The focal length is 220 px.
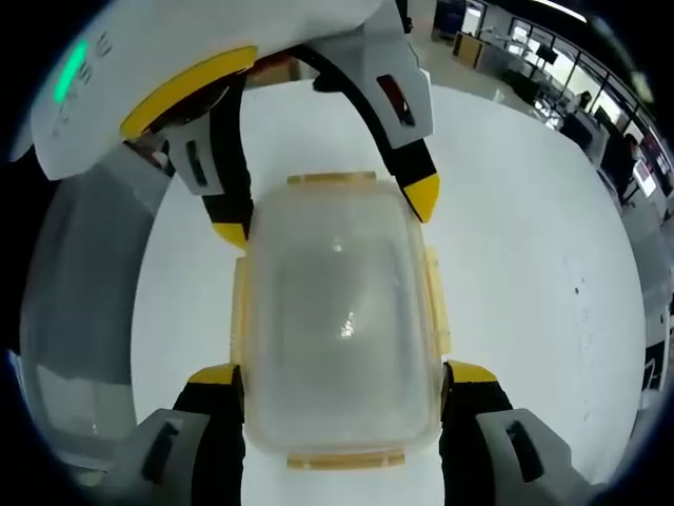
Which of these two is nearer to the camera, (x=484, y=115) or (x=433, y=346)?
(x=433, y=346)

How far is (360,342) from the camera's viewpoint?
13.3cm

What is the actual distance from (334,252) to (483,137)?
36.0cm

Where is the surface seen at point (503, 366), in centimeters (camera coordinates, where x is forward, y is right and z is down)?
(15.6, 15.9, 10.2)

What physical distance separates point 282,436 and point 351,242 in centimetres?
13.8

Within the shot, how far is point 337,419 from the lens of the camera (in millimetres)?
112

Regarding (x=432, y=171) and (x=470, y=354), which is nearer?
(x=432, y=171)

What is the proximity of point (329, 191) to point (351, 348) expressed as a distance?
111 mm

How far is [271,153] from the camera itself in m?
0.263

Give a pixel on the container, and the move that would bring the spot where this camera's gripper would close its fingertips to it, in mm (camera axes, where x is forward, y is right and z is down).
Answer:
[337,316], offset (11, -13, -20)

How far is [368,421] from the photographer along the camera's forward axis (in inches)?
4.36

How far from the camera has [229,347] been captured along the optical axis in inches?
6.75

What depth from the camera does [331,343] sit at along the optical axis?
13.2cm

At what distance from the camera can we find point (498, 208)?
0.746ft

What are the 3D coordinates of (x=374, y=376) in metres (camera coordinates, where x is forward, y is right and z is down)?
(0.124, 0.021, 0.071)

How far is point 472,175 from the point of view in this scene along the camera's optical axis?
0.812 ft
